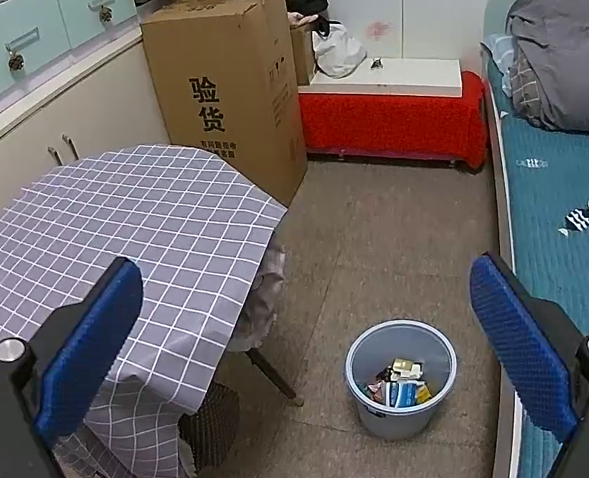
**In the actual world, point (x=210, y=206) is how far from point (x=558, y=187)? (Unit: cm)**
approximately 90.4 centimeters

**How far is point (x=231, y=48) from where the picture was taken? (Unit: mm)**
approximately 1289 millimeters

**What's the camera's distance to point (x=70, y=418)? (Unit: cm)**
approximately 7.2 centimeters

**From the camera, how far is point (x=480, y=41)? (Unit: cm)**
approximately 166.7 centimeters

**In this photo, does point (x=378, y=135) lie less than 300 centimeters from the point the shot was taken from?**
yep

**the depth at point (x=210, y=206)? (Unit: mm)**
approximately 712 millimeters

